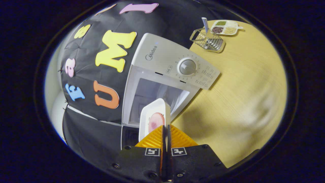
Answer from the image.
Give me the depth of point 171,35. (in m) 0.435m
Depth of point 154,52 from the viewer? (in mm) 136mm
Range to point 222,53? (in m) 0.204m
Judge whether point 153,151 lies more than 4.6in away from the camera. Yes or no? no
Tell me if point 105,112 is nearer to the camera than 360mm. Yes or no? no
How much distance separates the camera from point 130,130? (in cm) 31.9cm
